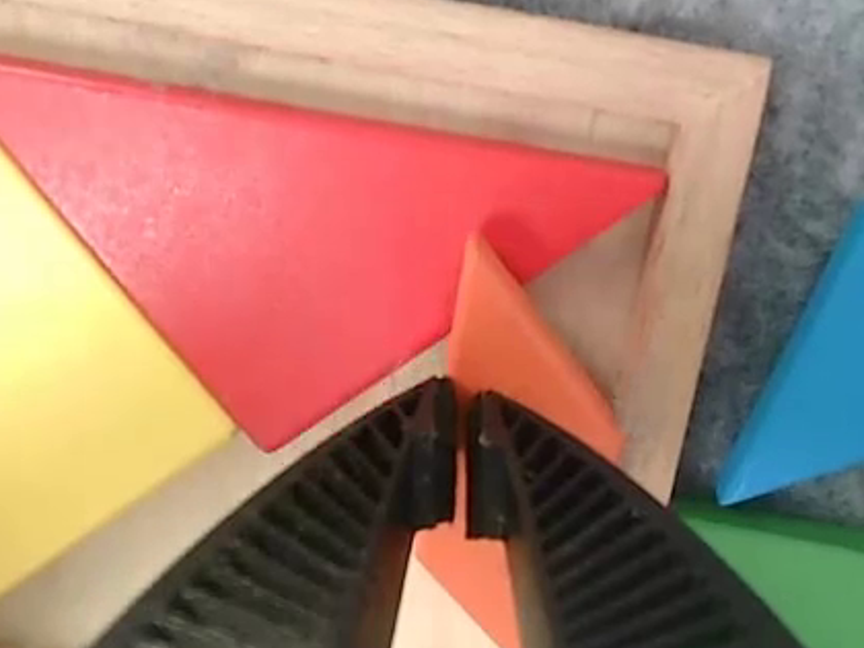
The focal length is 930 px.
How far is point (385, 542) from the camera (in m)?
0.100
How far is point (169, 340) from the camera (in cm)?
13.5
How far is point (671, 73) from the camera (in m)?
0.120
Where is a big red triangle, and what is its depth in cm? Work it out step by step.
Location: (289, 241)
Edges: (246, 431), (301, 111)
Size in the image = √((301 - 246)² + (431 - 111)²) = 325 px
Actual size ≈ 4.8 cm
Depth = focal length · actual size / size in the image = 930 · 4.8 / 325 = 13.7 cm
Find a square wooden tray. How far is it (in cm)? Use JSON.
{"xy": [110, 5], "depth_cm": 12.1}
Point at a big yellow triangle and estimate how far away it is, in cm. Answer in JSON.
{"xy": [46, 410], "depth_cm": 13.8}
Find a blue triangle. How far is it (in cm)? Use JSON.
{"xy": [854, 396], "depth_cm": 13.3}
